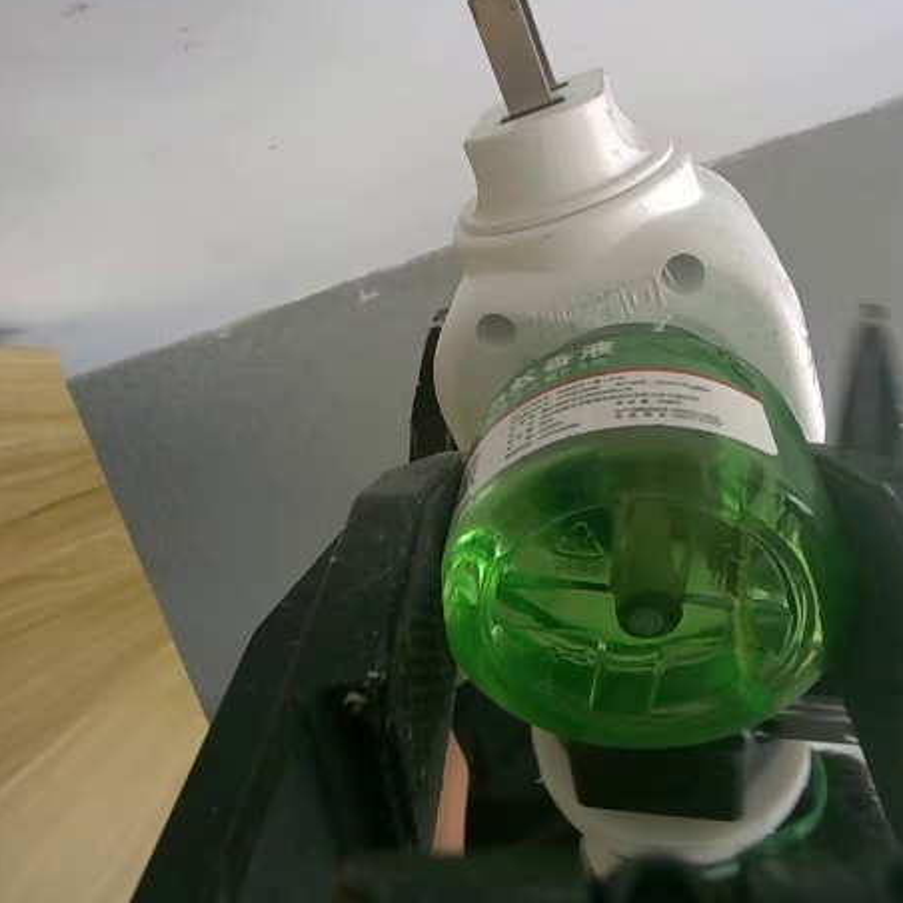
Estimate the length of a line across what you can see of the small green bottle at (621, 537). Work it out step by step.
Actual size ~ 3.8 cm
Opposite edges: (450, 537), (836, 537)
Size in the image = 836 - 450 = 386 px
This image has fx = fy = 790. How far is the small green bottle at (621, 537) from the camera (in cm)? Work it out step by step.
Distance from the camera = focal length * actual size / size in the image = 790 * 3.8 / 386 = 7.8 cm
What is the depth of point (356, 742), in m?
0.063
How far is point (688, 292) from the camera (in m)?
0.101
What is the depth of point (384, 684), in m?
0.062
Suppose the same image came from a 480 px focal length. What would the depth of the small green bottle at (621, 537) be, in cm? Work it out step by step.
Distance from the camera = focal length * actual size / size in the image = 480 * 3.8 / 386 = 4.7 cm
